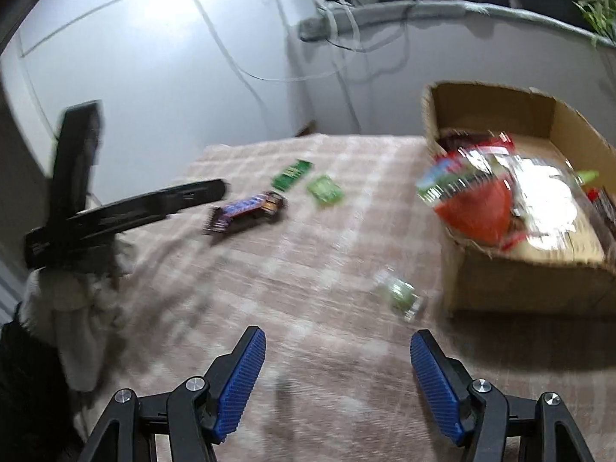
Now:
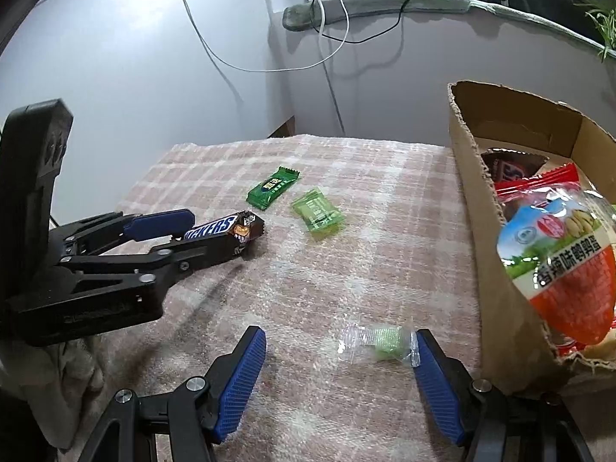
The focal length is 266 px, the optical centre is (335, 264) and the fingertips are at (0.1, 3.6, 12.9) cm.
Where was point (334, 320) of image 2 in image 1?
[332, 258]
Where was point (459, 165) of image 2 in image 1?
[431, 150]
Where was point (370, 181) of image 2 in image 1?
[367, 167]
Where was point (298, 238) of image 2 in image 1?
[309, 208]
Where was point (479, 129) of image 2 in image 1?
[461, 121]
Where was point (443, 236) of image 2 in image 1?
[418, 203]
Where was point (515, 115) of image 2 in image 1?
[492, 106]
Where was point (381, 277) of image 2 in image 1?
[368, 229]
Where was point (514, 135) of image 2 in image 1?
[494, 124]
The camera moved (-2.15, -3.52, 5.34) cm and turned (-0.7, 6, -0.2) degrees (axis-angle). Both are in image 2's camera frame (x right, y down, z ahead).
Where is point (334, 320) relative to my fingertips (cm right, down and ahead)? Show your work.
Same point in image 1: (332, 258)
Lens distortion: small
Corrected for the turn = (332, 258) rotated by (0.7, -6, 0.2) degrees = (304, 255)
Disparity in y = 255 - 320 = -65 px
Pixels from centre = 255 - 264 = -9 px
Depth = (focal length * move down - pixels from centre * move ahead) / disparity = (266 * (-3.52) - (-9) * 5.34) / (-65) = (-936.32 - (-48.06)) / (-65) = -888.26 / (-65) = 13.7 cm
Right of the camera = (x - centre x) * depth / focal length = (334 - 335) * 13.7 / 266 = -0.1 cm
Down from the camera = (y - centre y) * depth / focal length = (320 - 264) * 13.7 / 266 = 2.9 cm
From the fingertips = (right, down, depth) - fingertips = (-0.1, 2.9, 13.7) - (0.1, 3.6, 12.9) = (-0.2, -0.7, 0.8) cm
Between the fingers? maybe
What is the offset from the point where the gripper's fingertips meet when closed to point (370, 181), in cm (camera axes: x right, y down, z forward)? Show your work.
Same point in image 1: (367, 167)
Lens distortion: small
Corrected for the turn = (367, 167) rotated by (0.7, -6, 0.2) degrees = (339, 164)
Disparity in x = 339 - 370 = -31 px
Pixels from centre = 339 - 335 = 4 px
Depth = (focal length * move right - pixels from centre * move ahead) / disparity = (266 * (-2.15) - 4 * 5.34) / (-31) = (-571.9 - 21.36) / (-31) = -593.26 / (-31) = 19.1 cm
Right of the camera ≈ 2.6 cm
Down from the camera ≈ -6.3 cm
From the fingertips = (right, down, depth) - fingertips = (2.6, -6.3, 19.1) - (0.1, 3.6, 12.9) = (2.5, -9.9, 6.2) cm
Between the fingers? no
